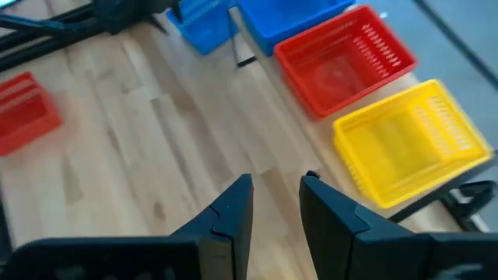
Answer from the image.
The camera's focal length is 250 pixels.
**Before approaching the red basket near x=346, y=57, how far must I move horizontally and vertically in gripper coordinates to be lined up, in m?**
right by 0.135 / up by 0.040

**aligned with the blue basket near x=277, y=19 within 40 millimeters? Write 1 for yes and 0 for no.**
0

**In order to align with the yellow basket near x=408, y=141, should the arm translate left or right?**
right

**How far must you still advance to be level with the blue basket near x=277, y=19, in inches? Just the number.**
14.6

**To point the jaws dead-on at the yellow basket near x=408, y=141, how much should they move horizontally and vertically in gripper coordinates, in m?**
right by 0.204 / down by 0.067

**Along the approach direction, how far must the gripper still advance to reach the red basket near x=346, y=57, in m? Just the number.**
0.319

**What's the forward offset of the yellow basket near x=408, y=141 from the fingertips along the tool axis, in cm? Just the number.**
22.9

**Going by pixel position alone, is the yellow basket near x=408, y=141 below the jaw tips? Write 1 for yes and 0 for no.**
0

